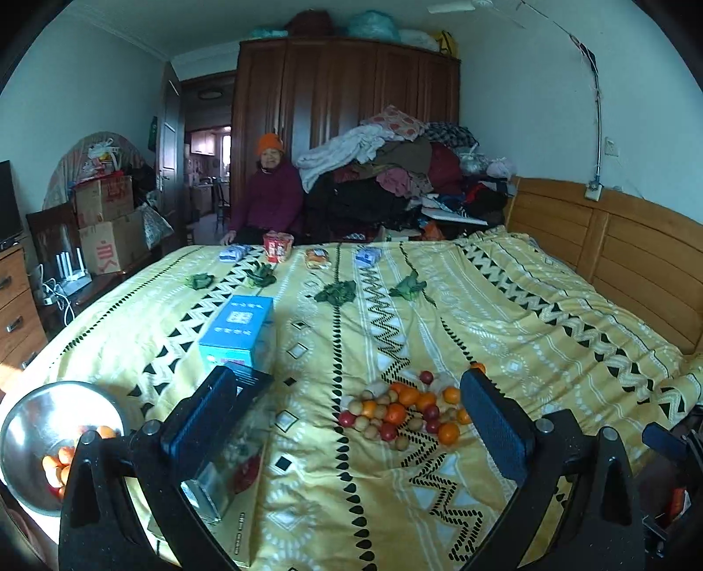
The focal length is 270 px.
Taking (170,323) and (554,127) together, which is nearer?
(170,323)

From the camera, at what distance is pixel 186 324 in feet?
1.97

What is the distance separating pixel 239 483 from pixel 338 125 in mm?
2205

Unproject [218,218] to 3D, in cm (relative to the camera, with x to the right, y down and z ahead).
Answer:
(-239.6, -135.2, 435.6)

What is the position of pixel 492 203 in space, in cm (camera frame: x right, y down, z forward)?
(84.2, -53.5, 138.8)

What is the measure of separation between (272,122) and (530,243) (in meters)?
1.95

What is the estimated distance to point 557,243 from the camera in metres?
1.00

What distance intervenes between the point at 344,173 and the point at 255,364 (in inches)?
57.98

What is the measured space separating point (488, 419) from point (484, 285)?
3.276ft

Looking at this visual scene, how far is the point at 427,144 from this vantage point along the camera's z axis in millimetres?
1582

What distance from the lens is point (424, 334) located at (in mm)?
667

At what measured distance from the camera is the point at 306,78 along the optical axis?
1.62m

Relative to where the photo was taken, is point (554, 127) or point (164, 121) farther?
point (164, 121)

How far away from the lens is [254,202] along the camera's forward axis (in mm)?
1640

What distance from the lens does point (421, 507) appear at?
0.26 meters

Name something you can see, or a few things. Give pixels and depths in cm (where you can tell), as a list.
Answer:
- steel bowl (27, 431)
- wooden headboard (624, 246)
- person (270, 198): 158.6 cm
- yellow patterned bedspread (505, 316): 73.0 cm
- blue box (240, 330): 37.5 cm

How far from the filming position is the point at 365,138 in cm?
149.3

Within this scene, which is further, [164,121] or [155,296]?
[164,121]
